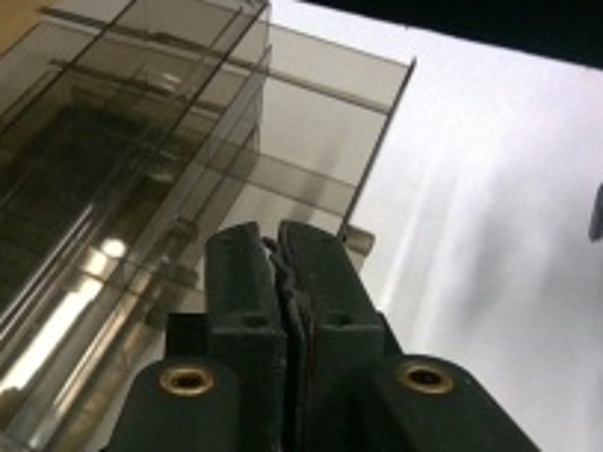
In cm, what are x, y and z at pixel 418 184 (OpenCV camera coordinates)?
(6.4, -2.3, 38.0)

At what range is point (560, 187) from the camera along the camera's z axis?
39.1 cm

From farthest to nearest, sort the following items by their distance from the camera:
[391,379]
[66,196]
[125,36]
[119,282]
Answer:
[125,36], [66,196], [119,282], [391,379]

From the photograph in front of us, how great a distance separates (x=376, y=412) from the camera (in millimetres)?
72

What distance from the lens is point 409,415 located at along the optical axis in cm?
6.9

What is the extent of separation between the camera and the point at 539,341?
1.050ft

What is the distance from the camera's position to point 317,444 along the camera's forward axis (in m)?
0.082

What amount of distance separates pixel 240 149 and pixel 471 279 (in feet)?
0.440

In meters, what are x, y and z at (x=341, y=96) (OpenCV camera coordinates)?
(0.017, -0.060, 0.306)

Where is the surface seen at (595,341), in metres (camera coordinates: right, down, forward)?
(0.138, 0.055, 0.324)

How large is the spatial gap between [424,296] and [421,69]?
0.190 m

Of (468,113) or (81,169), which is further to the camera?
(468,113)

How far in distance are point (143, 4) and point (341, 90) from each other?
4.22 inches

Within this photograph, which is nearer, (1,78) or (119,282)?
(119,282)

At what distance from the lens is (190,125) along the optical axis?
0.254 meters

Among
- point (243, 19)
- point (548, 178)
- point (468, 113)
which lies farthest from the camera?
point (468, 113)

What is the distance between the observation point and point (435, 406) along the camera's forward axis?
7.1cm

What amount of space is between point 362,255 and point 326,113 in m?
0.102

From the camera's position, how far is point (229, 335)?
0.256ft

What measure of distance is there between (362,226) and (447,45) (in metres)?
0.186

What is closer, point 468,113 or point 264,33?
point 264,33

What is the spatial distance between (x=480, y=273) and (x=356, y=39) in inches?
8.20

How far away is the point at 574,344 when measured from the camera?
1.056 ft
